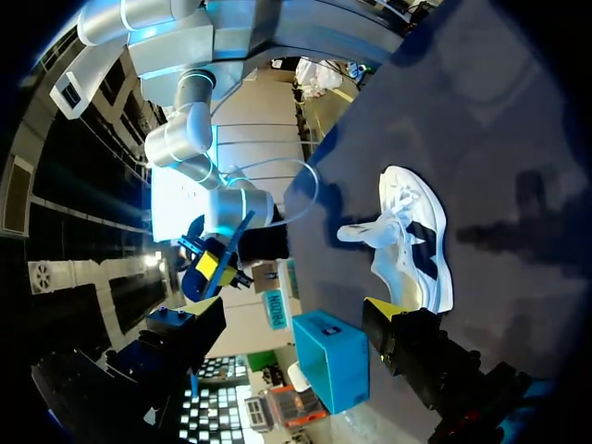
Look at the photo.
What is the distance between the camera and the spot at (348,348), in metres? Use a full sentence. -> From the lens, the spot at (348,348) is about 0.468 metres away.
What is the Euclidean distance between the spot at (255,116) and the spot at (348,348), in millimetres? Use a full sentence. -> As the crow flies, the spot at (255,116) to the spot at (348,348) is 2718 millimetres.
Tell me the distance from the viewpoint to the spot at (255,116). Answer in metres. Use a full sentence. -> The camera sees the spot at (255,116) at a depth of 2.333 metres.
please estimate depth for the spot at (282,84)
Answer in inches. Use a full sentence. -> Looking through the camera, the spot at (282,84) is about 97.7 inches away.
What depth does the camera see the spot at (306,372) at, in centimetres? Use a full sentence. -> The camera is separated from the spot at (306,372) by 72.3 centimetres.
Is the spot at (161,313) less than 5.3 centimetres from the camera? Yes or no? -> no
